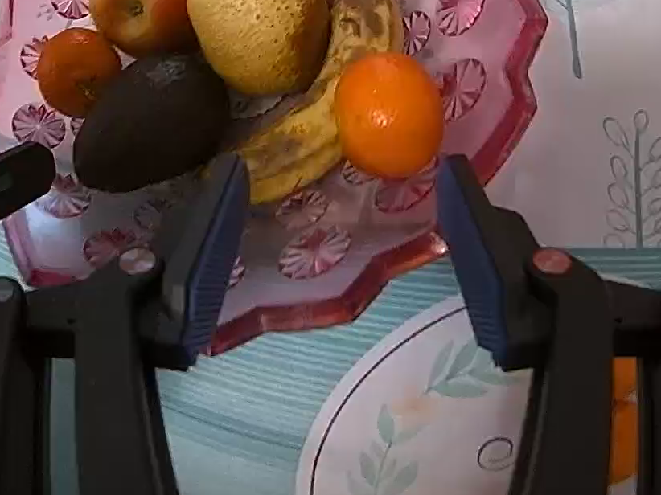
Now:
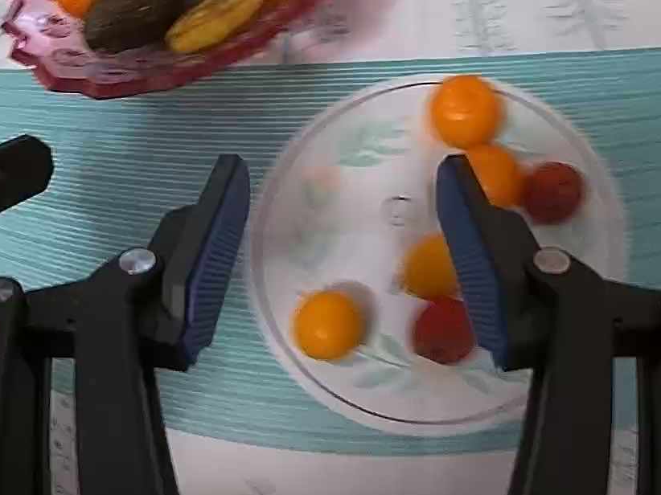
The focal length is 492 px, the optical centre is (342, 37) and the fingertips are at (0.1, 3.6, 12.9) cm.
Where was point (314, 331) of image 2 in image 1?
out of view
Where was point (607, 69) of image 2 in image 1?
out of view
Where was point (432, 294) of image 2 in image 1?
out of view
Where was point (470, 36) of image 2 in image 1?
[624, 213]
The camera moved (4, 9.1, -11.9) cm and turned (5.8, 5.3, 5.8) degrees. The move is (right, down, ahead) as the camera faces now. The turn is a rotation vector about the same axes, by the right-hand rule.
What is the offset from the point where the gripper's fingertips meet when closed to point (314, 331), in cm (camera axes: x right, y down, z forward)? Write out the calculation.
Match in image 1: out of view, so can't triangulate
Estimated depth ≈ 19.3 cm
Right of the camera ≈ -1.2 cm
Down from the camera ≈ 13.2 cm
Offset = (right, down, depth) - fingertips = (-1.2, 13.2, 19.3) - (0.1, 3.6, 12.9) = (-1.3, 9.6, 6.4) cm
Would the fingertips close on that exact spot? no
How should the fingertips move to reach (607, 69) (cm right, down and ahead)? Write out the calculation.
Match in image 1: out of view, so can't triangulate
Estimated depth ≈ 28.4 cm
Right of the camera ≈ 17.1 cm
Down from the camera ≈ 2.1 cm
Offset = (right, down, depth) - fingertips = (17.1, 2.1, 28.4) - (0.1, 3.6, 12.9) = (17.0, -1.5, 15.5) cm
Would the fingertips close on that exact spot? no
